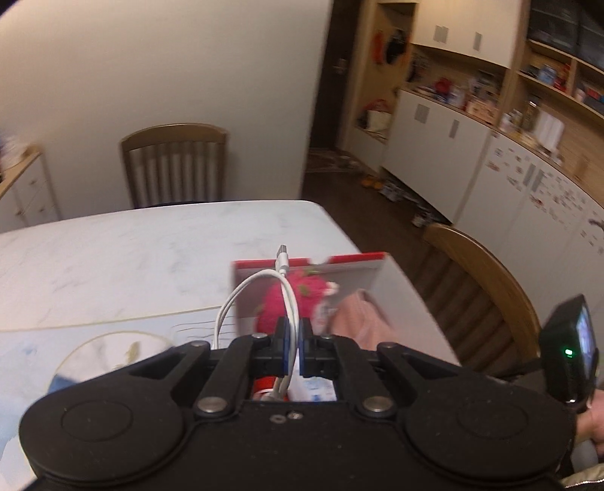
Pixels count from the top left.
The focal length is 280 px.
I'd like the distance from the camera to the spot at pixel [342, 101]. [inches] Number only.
107.5
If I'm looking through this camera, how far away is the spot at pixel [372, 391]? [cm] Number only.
6.5
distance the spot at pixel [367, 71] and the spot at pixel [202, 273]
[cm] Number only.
292.1
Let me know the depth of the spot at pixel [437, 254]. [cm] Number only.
67.6
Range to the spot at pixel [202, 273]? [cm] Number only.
43.9
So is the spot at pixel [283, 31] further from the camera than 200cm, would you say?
No.
